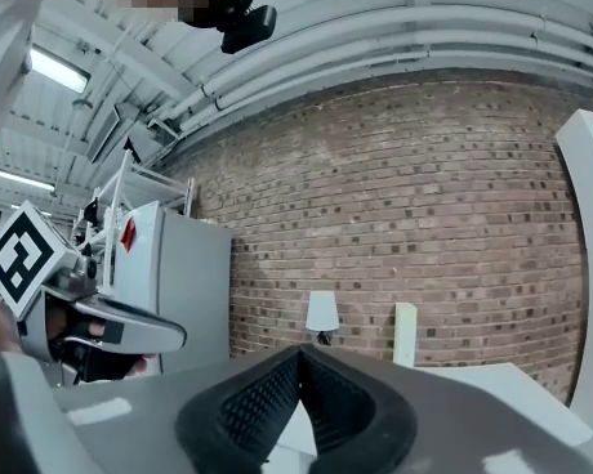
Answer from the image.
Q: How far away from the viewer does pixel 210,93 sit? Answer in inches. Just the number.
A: 48.9
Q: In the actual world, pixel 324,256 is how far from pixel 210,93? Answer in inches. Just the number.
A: 57.6
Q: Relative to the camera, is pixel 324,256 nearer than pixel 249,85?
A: Yes
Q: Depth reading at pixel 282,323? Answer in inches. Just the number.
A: 42.3
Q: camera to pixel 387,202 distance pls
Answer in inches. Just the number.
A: 37.2
